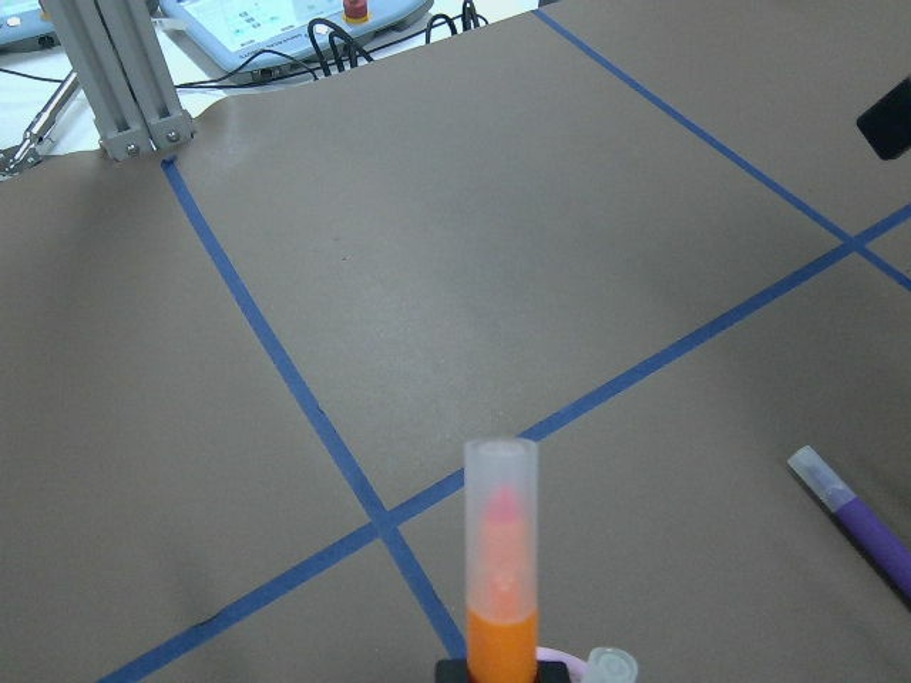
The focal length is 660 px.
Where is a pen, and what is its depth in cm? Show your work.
Position in the image: (501, 466)
Edge pixels: (467, 560), (535, 560)
Size in pixels = 535 - 467 = 68 px
Actual size ≈ 1.6 cm
Depth = focal length × actual size / size in pixels = 660 × 1.6 / 68 = 15.5 cm
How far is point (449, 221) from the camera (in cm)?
49.6
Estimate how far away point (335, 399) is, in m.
0.40
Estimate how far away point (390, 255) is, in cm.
47.4
